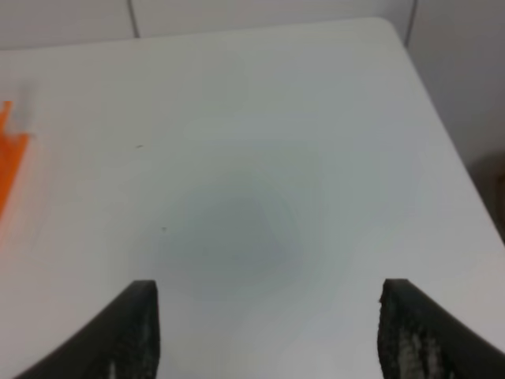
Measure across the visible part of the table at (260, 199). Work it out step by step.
Physical size: about 46.5 cm
Edges: (11, 199), (479, 199)
Size in the image = 479 - 11 = 468 px
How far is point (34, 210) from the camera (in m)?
0.485
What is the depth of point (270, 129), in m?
0.549
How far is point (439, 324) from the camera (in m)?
0.093
